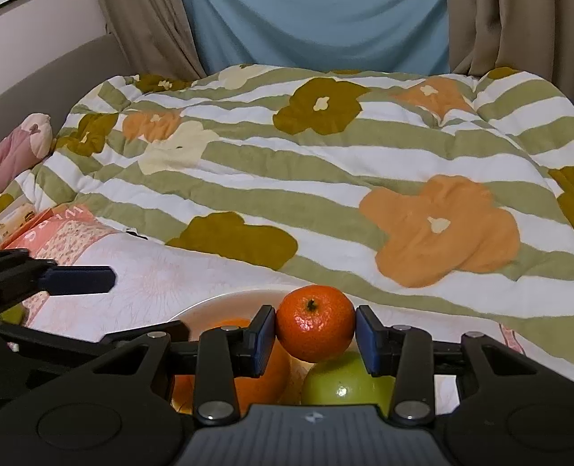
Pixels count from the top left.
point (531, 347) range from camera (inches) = 8
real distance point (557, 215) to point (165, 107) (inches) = 48
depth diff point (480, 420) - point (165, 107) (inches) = -42
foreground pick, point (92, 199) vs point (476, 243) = point (476, 243)
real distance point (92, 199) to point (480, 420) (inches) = 40
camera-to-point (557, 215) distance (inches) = 17
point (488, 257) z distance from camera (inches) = 17
